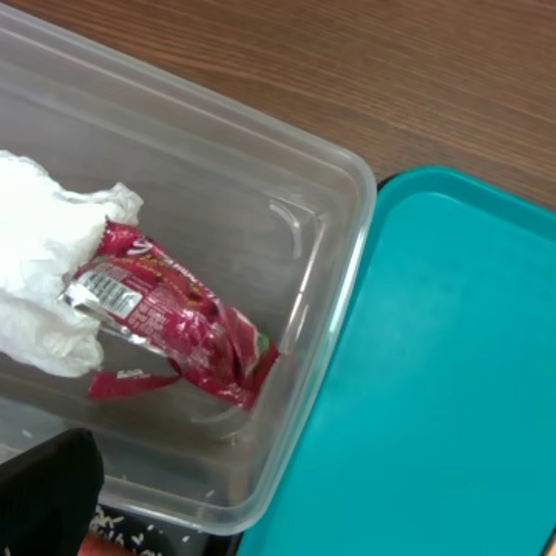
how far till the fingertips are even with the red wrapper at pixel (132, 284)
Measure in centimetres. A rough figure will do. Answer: About 15 cm.
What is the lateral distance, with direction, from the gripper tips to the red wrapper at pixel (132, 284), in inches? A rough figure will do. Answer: Left: 4 in.
